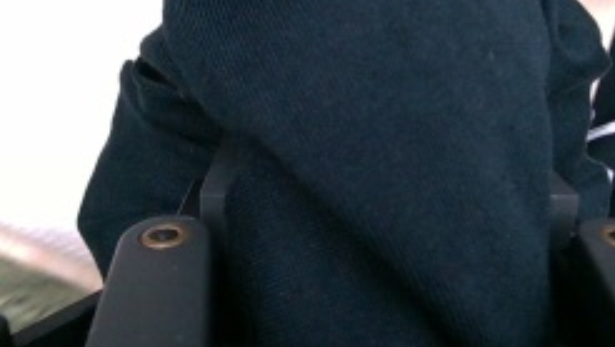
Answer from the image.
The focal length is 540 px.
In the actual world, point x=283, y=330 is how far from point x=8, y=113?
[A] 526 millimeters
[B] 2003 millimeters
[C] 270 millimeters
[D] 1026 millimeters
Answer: C
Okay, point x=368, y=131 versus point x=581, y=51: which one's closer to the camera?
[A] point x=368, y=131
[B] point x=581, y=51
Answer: A
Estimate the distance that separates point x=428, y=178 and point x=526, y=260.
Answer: 18 millimeters.
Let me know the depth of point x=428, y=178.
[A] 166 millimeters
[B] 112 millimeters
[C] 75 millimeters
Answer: C
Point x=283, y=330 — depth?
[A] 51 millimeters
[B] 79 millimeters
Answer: B
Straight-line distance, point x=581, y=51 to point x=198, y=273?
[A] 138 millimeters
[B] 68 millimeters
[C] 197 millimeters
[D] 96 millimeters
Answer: D
